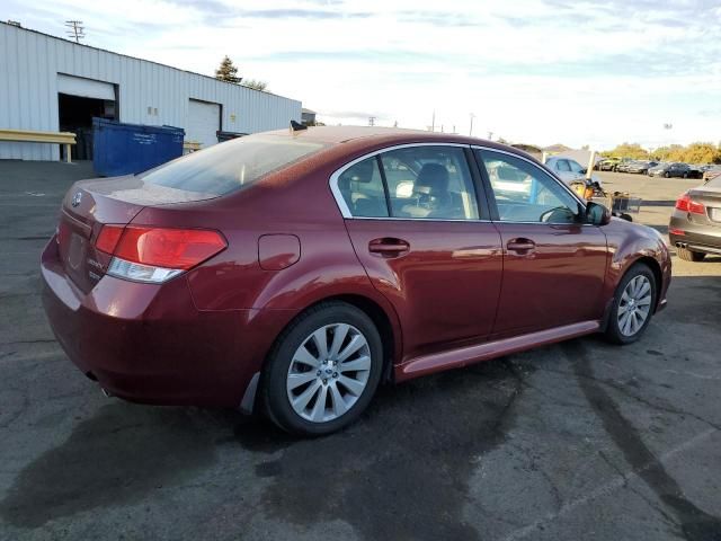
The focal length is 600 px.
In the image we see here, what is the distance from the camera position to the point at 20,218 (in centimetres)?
888

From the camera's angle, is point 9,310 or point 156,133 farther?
point 156,133

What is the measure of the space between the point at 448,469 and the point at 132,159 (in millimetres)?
14783

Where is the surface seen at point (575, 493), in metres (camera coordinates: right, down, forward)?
(1.01, 1.04, 2.80)

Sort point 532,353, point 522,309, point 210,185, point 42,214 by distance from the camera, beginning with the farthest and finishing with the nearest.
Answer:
point 42,214, point 532,353, point 522,309, point 210,185

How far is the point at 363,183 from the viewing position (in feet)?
10.5

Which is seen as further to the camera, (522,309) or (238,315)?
(522,309)

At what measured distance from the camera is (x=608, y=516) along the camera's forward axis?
2.63 meters

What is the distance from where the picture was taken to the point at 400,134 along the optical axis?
140 inches

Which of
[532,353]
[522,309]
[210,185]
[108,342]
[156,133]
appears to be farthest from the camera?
[156,133]

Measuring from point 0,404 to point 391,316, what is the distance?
2.19 meters

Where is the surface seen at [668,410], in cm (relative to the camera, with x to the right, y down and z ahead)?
(195, 89, 377)

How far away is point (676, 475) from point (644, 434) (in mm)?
428

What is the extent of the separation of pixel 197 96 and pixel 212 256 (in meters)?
26.1

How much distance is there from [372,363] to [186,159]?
178 cm

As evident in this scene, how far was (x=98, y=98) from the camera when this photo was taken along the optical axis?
72.2ft

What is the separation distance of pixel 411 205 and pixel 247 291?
116 centimetres

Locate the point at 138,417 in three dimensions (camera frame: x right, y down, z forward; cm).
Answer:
(-121, 80, 324)

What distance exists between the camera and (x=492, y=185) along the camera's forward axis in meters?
3.81

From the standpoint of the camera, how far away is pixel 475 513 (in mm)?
2596

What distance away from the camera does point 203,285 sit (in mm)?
2580

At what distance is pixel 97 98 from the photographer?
22.0m

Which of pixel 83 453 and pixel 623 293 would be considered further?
pixel 623 293
